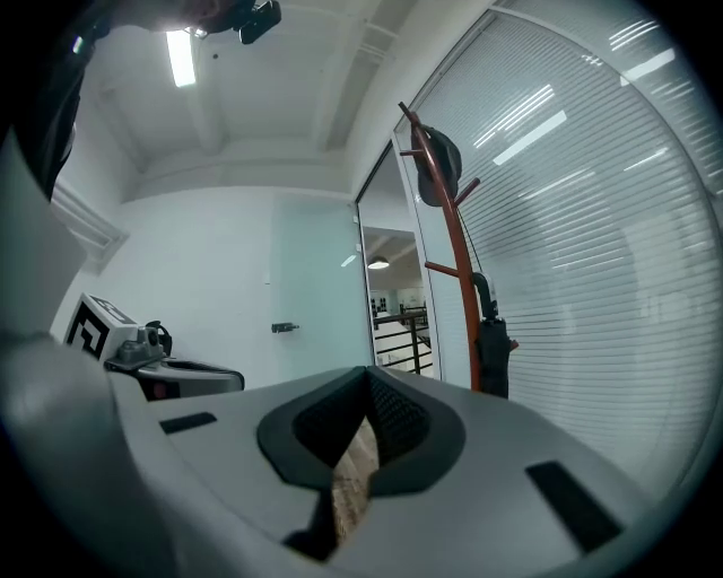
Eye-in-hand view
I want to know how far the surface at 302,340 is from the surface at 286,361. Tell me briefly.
Roughly 0.23 meters in a straight line.

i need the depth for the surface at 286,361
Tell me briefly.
Depth: 1.29 meters.

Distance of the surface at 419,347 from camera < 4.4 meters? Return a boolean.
True

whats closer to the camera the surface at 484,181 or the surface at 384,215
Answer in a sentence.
The surface at 484,181 is closest.

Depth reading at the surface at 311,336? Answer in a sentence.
It's 1.40 meters away.

